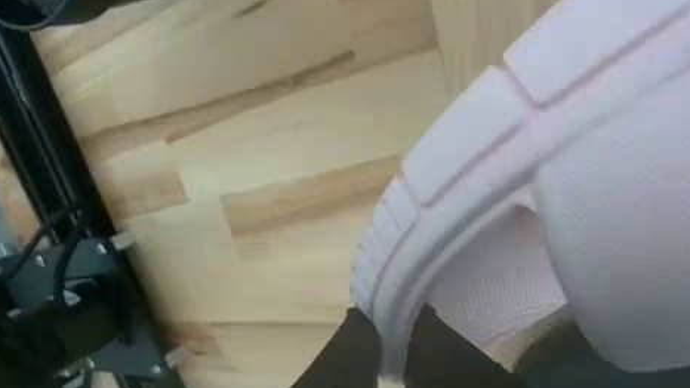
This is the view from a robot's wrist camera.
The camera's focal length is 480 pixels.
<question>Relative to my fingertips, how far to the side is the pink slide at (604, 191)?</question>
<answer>2.9 cm to the right</answer>
